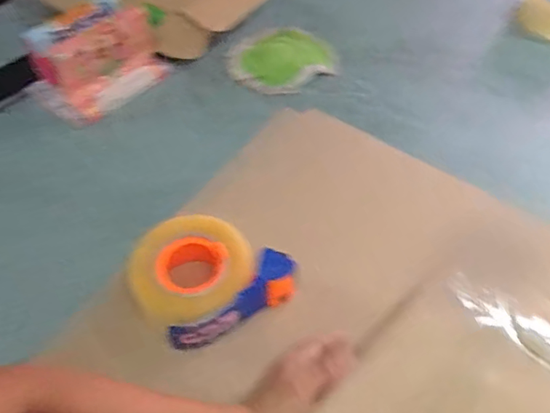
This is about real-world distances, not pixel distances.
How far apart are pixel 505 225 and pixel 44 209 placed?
2.027 feet

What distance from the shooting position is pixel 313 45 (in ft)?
2.920

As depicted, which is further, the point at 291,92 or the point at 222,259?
the point at 291,92

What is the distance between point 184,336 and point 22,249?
265 mm

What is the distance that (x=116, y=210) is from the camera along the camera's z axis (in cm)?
67.8

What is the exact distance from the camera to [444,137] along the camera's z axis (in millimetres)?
808

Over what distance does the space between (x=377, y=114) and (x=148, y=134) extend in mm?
356

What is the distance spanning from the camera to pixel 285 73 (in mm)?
887

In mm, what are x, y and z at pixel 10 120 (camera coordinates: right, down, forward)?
(-417, -136, 811)

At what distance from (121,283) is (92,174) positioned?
19.5 centimetres

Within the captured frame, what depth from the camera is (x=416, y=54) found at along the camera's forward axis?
0.914 m

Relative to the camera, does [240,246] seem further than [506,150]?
No

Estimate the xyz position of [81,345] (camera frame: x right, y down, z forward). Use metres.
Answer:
(-0.216, 0.155, 0.572)

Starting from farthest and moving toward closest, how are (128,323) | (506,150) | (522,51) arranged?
(522,51)
(506,150)
(128,323)

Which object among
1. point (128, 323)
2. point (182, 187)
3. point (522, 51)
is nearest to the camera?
point (128, 323)

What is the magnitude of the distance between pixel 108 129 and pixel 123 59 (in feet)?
0.388

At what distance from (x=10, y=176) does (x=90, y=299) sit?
0.840 ft

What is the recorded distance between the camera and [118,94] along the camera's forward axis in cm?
81.9

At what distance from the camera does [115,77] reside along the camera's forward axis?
0.815 meters

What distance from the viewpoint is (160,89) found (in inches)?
32.95

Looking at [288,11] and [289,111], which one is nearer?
[289,111]

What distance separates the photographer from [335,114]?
0.810 m

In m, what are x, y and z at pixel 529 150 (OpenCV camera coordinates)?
(0.393, -0.086, 0.794)
